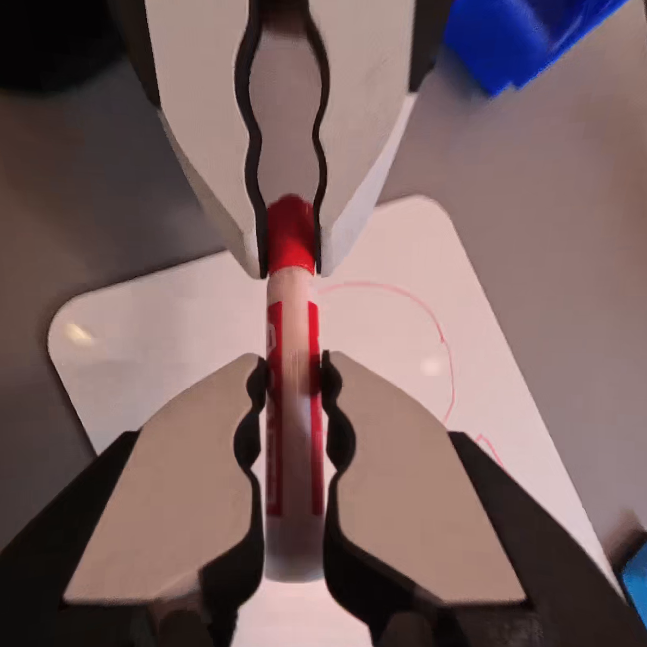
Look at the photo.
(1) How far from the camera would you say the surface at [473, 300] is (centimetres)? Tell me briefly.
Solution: The estimated depth of the surface at [473, 300] from the camera is 28.1 cm.
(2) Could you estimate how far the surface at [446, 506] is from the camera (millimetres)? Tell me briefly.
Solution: The surface at [446, 506] is at a depth of 75 mm.
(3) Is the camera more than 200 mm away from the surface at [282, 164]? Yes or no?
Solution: yes
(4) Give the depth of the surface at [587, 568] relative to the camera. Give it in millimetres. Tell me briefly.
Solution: From where the picture was taken, the surface at [587, 568] is about 65 mm away.
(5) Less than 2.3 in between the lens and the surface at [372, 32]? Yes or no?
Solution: no
